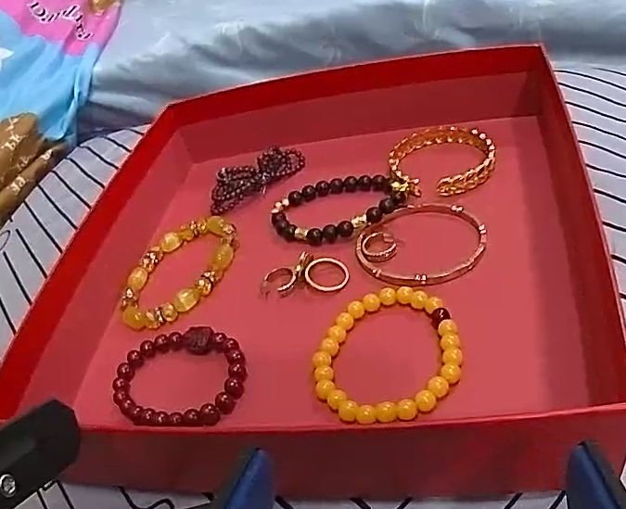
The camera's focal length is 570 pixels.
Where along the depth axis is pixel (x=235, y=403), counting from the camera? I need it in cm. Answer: It's 22.3 cm away.
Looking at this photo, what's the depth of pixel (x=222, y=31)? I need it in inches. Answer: About 19.6 in.
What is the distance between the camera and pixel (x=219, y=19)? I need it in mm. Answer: Maybe 519 mm.
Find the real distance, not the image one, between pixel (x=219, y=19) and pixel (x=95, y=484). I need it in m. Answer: Looks like 0.440 m.
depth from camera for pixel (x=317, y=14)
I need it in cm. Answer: I'd estimate 46.5 cm.
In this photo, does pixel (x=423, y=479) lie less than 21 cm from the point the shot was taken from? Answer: yep
